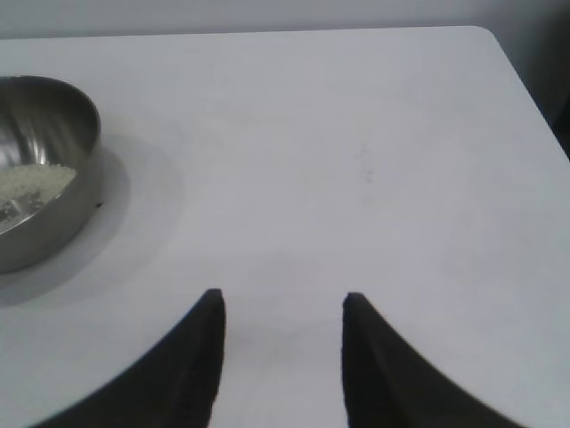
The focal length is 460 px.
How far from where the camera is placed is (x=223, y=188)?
36.4cm

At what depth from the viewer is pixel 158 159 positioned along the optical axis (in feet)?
1.277

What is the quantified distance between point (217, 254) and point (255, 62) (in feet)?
0.780

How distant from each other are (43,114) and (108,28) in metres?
0.224

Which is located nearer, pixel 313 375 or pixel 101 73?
pixel 313 375

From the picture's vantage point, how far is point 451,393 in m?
0.078

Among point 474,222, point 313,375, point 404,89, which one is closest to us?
point 313,375

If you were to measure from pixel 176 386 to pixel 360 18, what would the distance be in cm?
52.5

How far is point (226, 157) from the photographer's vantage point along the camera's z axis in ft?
1.270

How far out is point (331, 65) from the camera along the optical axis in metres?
0.467

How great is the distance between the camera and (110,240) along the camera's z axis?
33.6cm

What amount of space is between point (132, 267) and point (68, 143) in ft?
0.407

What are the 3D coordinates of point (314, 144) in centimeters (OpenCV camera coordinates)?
(2.3, -5.2, 39.3)

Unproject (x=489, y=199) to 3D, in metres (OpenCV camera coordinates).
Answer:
(0.152, -0.004, 0.346)

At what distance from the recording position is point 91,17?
1.754 feet

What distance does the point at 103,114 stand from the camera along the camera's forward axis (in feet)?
1.412

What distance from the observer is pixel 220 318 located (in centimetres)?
10.6

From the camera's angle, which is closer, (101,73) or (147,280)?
(147,280)

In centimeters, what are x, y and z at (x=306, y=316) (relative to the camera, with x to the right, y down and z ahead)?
(1.2, 7.2, 29.1)

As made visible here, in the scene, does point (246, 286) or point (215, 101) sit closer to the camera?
point (246, 286)

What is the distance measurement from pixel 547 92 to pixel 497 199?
0.336 m

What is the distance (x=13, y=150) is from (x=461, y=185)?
0.358 m

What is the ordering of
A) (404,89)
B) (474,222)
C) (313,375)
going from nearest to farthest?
(313,375) → (474,222) → (404,89)
